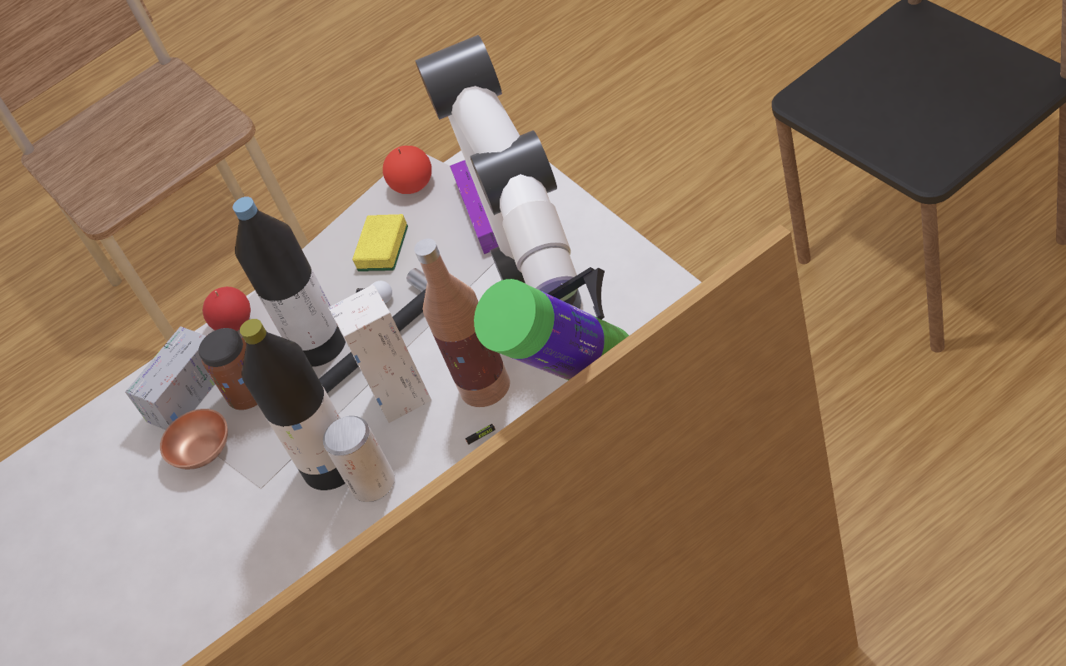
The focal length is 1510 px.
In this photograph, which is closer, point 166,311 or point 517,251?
point 517,251

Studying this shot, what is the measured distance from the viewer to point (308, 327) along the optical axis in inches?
88.45

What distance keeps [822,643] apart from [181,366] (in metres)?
1.183

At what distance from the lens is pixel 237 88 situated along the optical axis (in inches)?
166.09

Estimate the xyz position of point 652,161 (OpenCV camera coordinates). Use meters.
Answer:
(0.287, -0.413, 3.632)

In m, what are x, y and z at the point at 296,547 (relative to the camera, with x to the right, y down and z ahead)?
(-0.329, 0.297, 2.099)

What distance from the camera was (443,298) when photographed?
202.7 cm

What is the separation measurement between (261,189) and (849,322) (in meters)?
1.591

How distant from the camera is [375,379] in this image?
2.133 m

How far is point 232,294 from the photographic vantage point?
93.07 inches

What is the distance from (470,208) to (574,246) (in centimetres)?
18.1

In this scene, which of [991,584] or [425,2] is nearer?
[991,584]

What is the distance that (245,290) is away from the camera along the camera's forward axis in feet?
12.080

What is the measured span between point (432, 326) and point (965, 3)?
2202 millimetres

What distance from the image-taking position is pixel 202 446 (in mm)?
2255

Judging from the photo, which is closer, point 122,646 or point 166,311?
point 122,646

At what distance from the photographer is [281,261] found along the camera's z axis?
214.7cm
